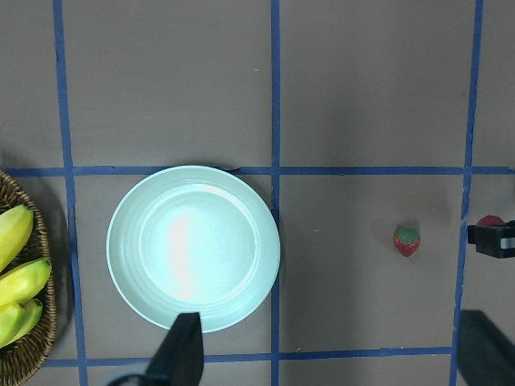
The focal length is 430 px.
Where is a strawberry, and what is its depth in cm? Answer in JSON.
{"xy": [407, 237], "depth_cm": 50.5}
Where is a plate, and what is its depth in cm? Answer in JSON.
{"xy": [193, 236], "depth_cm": 50.5}
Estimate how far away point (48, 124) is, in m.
0.479
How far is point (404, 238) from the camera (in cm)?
50.5
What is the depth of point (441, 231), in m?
0.537
